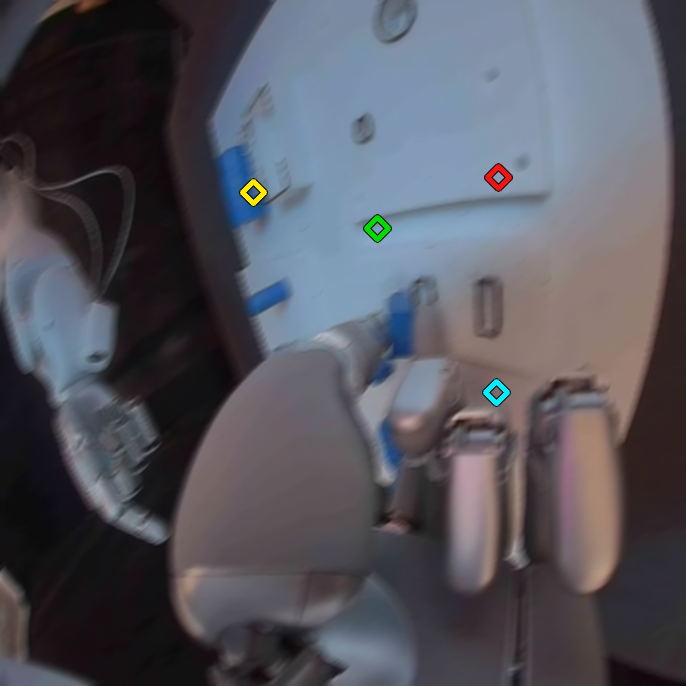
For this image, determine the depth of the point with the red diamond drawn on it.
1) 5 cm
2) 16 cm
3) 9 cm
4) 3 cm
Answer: 3
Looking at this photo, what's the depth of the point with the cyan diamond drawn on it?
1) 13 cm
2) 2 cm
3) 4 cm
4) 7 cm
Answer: 1
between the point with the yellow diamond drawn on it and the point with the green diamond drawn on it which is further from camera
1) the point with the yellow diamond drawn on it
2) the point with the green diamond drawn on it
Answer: 1
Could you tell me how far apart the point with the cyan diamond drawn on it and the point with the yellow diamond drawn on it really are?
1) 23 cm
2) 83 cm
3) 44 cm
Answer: 1
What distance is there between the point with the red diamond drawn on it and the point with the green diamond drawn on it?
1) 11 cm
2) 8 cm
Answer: 2
